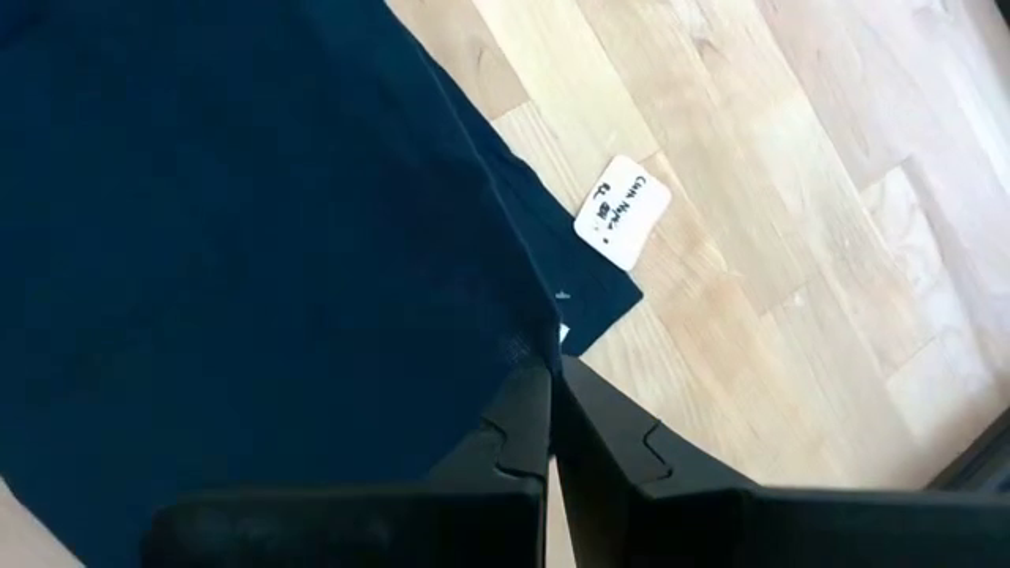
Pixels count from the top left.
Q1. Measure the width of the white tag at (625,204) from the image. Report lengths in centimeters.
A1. Approximately 3.3 centimeters.

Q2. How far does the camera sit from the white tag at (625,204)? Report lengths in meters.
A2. Approximately 0.243 meters.

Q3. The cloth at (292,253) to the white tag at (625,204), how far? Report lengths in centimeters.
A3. Approximately 15.0 centimeters.

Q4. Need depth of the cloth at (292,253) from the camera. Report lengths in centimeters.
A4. Approximately 20.4 centimeters.

